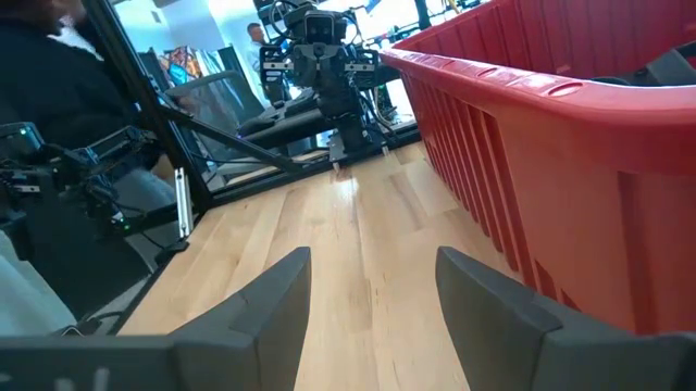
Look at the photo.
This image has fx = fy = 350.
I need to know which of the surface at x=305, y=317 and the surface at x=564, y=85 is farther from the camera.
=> the surface at x=564, y=85
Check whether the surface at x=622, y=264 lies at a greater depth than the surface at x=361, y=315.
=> no
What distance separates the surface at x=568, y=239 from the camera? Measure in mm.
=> approx. 166 mm
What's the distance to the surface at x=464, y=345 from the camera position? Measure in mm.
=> approx. 88 mm
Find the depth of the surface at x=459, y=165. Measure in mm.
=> approx. 367 mm
